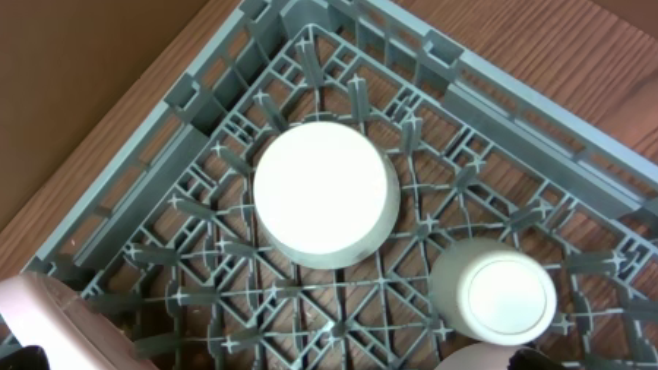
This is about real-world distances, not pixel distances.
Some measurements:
* **distance from the spot at (271, 48) to the spot at (408, 294):** 255mm
* **distance from the spot at (547, 296) to the spot at (141, 192):** 323mm
* **distance from the spot at (18, 209) to the spot at (525, 138):** 491mm
* **the spot at (18, 209) observed depth:** 469mm
* **the spot at (525, 138) camera range:** 379mm
* **closer one (the spot at (408, 294), the spot at (547, 296)):** The spot at (547, 296)
* **viewer distance to the spot at (141, 192):** 407mm
